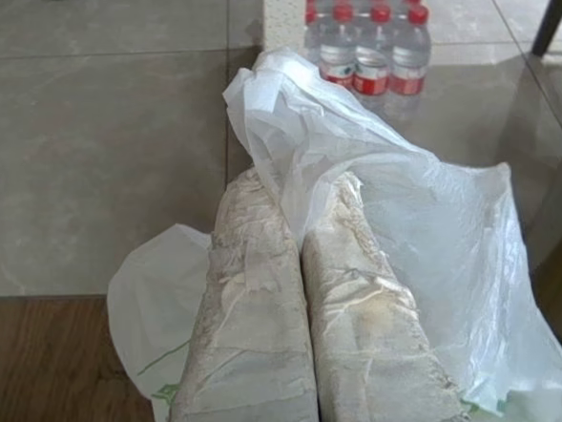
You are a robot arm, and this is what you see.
1. Range to the spot at <201, 186>?
104.6 cm
2. Range to the spot at <536, 167>?
108.5 cm
3. Range to the spot at <492, 10>?
142.4 cm
4. Range to the spot at <395, 100>?
113.1 cm
